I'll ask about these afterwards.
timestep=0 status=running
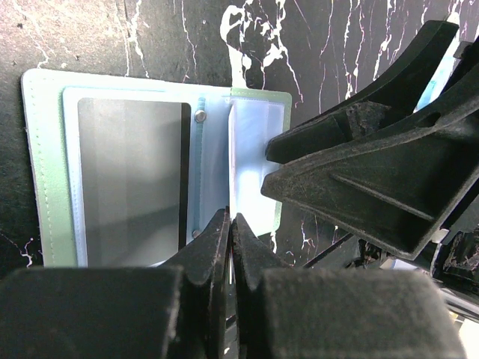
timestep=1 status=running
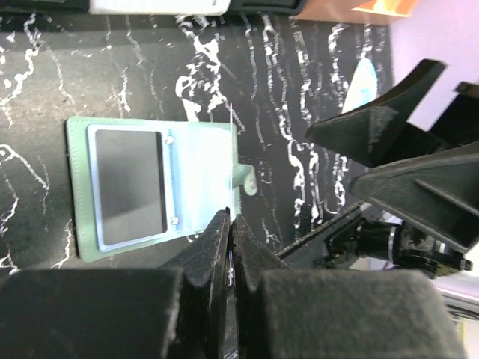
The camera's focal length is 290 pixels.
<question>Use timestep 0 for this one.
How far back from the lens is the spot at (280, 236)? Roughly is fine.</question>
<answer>10 inches from the camera.</answer>
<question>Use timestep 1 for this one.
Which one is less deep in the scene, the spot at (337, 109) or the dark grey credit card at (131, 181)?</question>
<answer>Pretty sure it's the dark grey credit card at (131, 181).</answer>
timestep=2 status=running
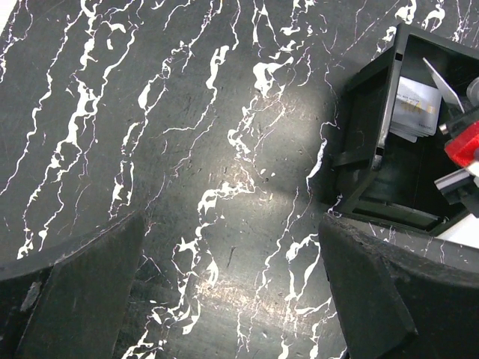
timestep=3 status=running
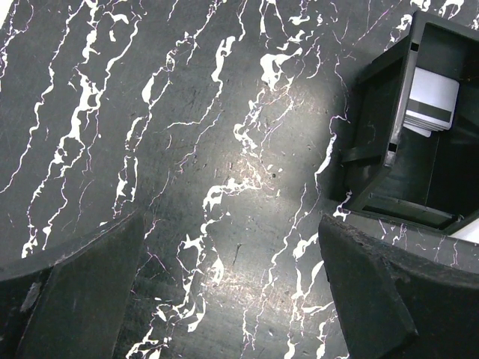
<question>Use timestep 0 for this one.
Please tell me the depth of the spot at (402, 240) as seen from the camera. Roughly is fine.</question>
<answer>About 6 inches from the camera.</answer>
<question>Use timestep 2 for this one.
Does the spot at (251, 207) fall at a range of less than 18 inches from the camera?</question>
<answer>Yes</answer>
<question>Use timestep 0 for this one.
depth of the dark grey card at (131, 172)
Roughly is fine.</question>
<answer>Roughly 5 inches.</answer>
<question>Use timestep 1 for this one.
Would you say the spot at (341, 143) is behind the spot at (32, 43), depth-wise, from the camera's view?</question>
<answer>Yes</answer>
